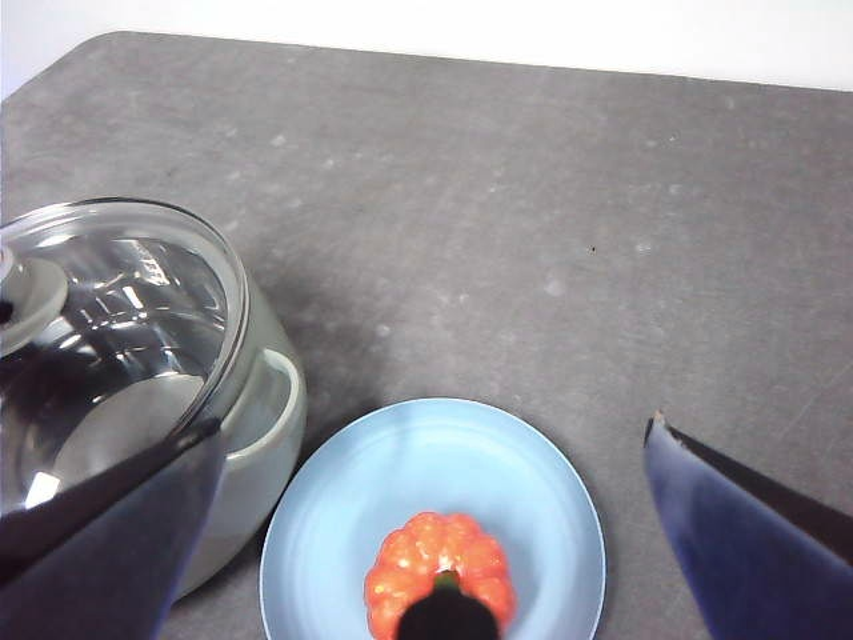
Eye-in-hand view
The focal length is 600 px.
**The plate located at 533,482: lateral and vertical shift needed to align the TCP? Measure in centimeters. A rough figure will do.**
Jog 6 cm to the right and 16 cm down.

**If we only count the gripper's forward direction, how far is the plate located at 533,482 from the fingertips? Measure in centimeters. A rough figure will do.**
The plate located at 533,482 is 20 cm ahead.

